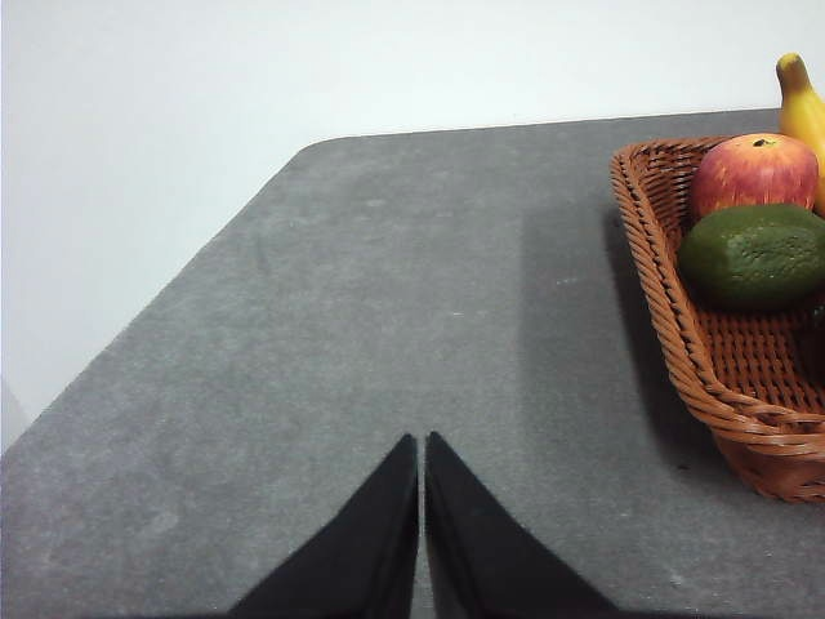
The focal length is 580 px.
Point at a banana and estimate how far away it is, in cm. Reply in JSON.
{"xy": [803, 108], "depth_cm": 36.3}
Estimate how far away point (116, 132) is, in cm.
77.5
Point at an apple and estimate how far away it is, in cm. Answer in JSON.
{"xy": [754, 168], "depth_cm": 33.6}
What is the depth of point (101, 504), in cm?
27.3
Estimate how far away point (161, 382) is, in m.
0.349
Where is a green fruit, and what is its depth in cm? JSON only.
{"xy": [749, 257], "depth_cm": 29.5}
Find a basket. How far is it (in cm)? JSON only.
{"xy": [735, 366], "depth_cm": 28.8}
